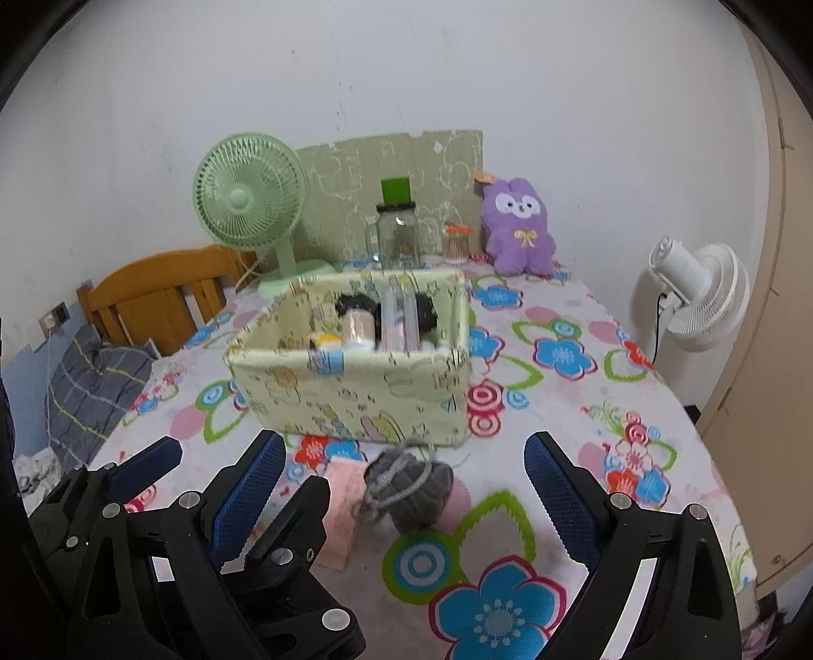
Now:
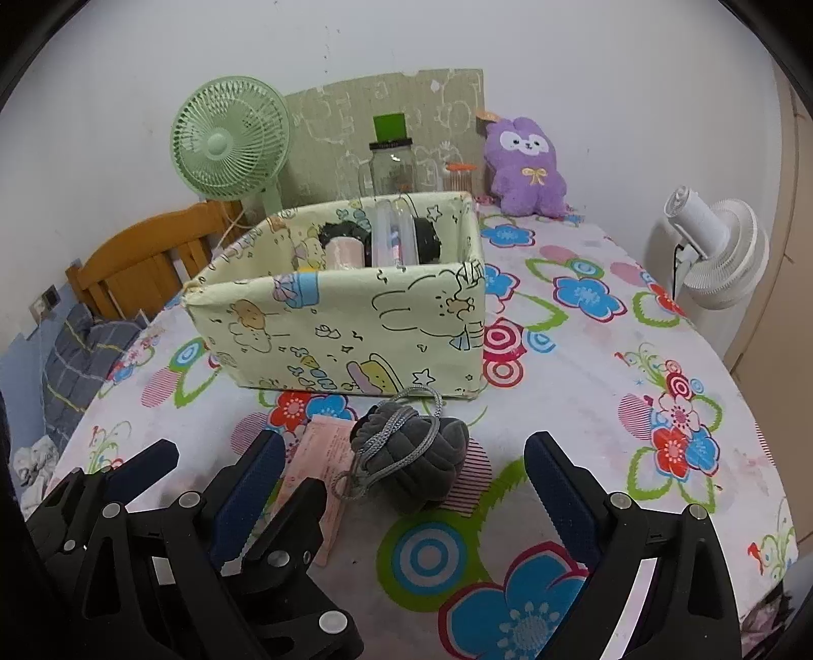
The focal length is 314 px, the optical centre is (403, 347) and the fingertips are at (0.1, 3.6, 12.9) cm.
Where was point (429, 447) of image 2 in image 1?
[423, 483]
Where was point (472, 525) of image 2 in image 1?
[455, 541]
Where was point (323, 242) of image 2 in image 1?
[339, 311]
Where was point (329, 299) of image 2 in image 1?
[351, 372]
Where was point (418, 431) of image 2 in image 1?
[416, 471]
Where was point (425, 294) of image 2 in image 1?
[423, 373]
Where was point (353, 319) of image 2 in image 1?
[369, 386]
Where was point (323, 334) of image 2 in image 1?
[344, 396]
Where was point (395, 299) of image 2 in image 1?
[401, 376]
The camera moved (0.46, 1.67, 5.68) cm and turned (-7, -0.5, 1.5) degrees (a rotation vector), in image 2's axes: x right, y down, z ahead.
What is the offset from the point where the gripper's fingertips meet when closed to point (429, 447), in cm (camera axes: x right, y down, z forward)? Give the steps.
Same point in image 1: (423, 483)
Lens distortion: small
With the camera's turn undone = (423, 483) rotated by (7, 0.5, -1.5) degrees = (428, 439)
Parallax in y = 439 - 447 = -8 px, too small to triangulate
Depth by eye ≈ 14.0 cm
Right of the camera = (x - centre x) * depth / focal length = (429 - 403) * 14.0 / 314 = 1.2 cm
Down from the camera = (y - centre y) * depth / focal length = (447 - 347) * 14.0 / 314 = 4.5 cm
From the fingertips = (right, down, depth) - fingertips = (1.2, 4.5, 14.0) - (0.1, 3.6, 12.9) = (1.1, 0.9, 1.1) cm
Between the fingers? maybe
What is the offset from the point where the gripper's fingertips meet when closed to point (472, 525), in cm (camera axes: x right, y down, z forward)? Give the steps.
Same point in image 1: (455, 541)
Lens distortion: too large to triangulate
Depth by eye ≈ 13.9 cm
Right of the camera ≈ 3.5 cm
Down from the camera ≈ 9.1 cm
From the fingertips = (right, down, depth) - fingertips = (3.5, 9.1, 13.9) - (0.1, 3.6, 12.9) = (3.4, 5.5, 1.0) cm
Between the fingers? no
